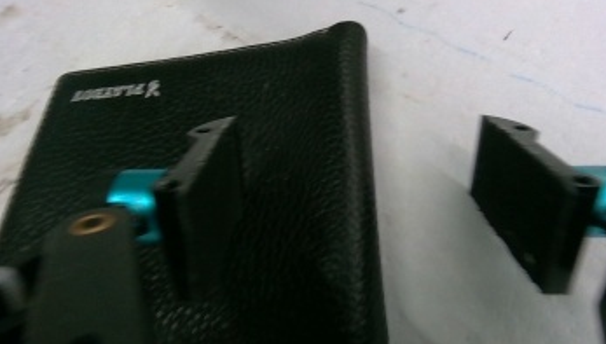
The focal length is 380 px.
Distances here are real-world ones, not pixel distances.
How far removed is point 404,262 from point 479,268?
18mm

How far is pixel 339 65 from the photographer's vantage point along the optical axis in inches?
4.35

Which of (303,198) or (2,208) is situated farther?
(2,208)

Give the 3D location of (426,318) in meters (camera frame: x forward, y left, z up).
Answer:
(0.090, -0.030, -0.035)

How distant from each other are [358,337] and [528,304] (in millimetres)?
42

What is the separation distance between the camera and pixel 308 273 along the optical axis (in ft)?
0.291

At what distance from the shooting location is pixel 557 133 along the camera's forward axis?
101mm

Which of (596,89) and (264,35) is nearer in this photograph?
(596,89)

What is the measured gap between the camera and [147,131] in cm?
11.8

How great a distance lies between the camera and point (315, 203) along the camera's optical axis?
0.310 feet

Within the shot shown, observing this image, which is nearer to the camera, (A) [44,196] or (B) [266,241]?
(B) [266,241]

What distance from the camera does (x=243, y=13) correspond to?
6.07 inches

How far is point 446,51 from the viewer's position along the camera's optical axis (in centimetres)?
12.2

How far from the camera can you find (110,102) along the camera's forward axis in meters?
0.128

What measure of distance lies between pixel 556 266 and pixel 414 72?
7.4 centimetres

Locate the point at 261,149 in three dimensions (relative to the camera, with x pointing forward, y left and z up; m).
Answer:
(0.103, 0.011, 0.006)

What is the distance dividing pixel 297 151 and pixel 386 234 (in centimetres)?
3.3

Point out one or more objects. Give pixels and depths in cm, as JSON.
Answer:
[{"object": "small white logo", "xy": [117, 91], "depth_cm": 13.0}, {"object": "black wallet", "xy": [282, 131], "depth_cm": 10.5}, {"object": "white table", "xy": [517, 35], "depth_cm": 11.8}]
